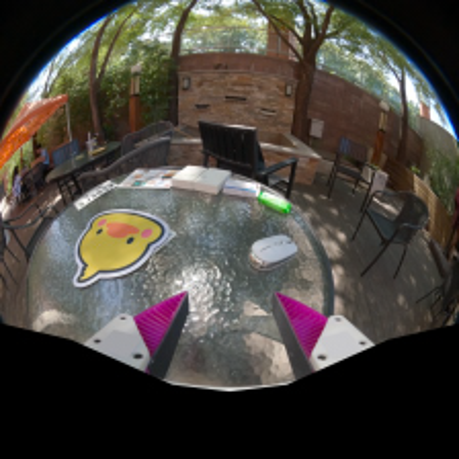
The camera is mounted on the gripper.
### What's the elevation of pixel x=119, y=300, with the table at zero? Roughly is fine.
0 centimetres

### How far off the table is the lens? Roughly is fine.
25 centimetres

